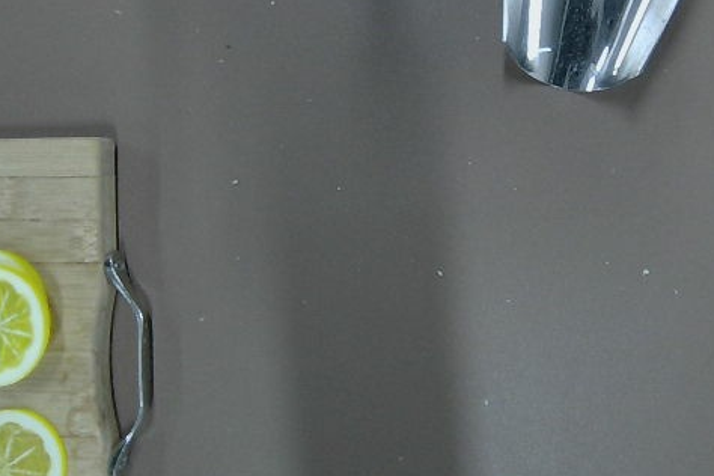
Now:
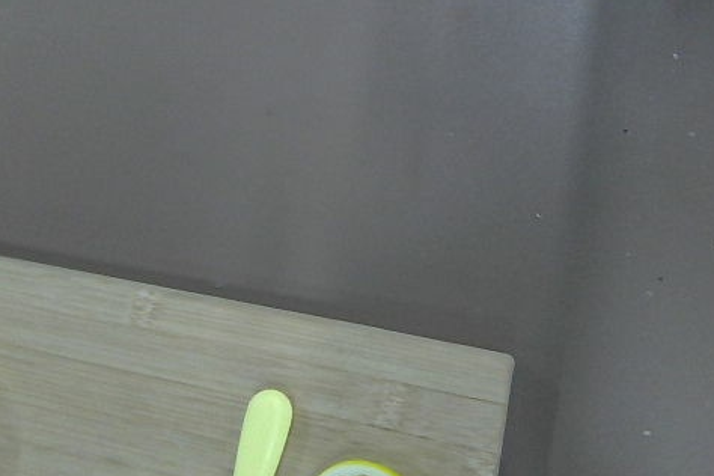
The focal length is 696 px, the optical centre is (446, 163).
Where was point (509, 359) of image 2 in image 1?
[102, 139]
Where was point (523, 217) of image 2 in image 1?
[105, 16]
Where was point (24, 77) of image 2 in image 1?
out of view
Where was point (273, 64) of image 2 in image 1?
out of view
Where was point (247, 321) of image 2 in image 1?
out of view
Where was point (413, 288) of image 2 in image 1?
[22, 98]
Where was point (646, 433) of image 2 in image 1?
[236, 182]
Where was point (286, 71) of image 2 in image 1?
out of view
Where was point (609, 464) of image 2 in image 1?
[209, 215]
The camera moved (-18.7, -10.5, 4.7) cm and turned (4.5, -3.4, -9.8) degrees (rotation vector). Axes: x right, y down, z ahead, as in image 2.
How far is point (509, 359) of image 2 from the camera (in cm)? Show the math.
Match in image 1: (102, 139)
Lens distortion: small
Corrected for the turn = (102, 139) rotated by (-4.5, 3.4, 9.8) degrees = (157, 140)
Shift in x = 157 − 509 = -352 px
Pixels from centre = 157 − 446 = -289 px
Depth = (focal length × move right − pixels from centre × move ahead) / shift = (696 × (-18.7) − (-289) × 4.7) / (-352) = (-13015.2 − (-1358.3)) / (-352) = -11656.9 / (-352) = 33.1 cm
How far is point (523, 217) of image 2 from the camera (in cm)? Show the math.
Match in image 1: (105, 16)
Lens distortion: small
Corrected for the turn = (105, 16) rotated by (-4.5, 3.4, 9.8) degrees = (183, 25)
Shift in x = 183 − 523 = -340 px
Pixels from centre = 183 − 446 = -263 px
Depth = (focal length × move right − pixels from centre × move ahead) / shift = (696 × (-18.7) − (-263) × 4.7) / (-340) = (-13015.2 − (-1236.1)) / (-340) = -11779.1 / (-340) = 34.6 cm
